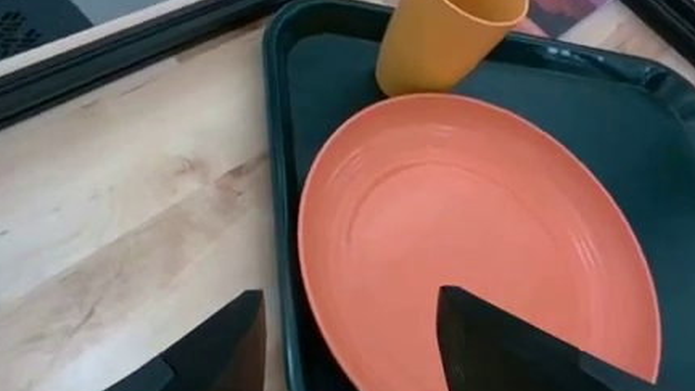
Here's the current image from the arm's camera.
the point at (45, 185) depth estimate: 28.3 centimetres.
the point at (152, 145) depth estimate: 32.0 centimetres.
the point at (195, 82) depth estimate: 35.6 centimetres.
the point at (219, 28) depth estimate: 38.3 centimetres.
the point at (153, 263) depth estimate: 28.6 centimetres.
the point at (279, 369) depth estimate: 28.3 centimetres.
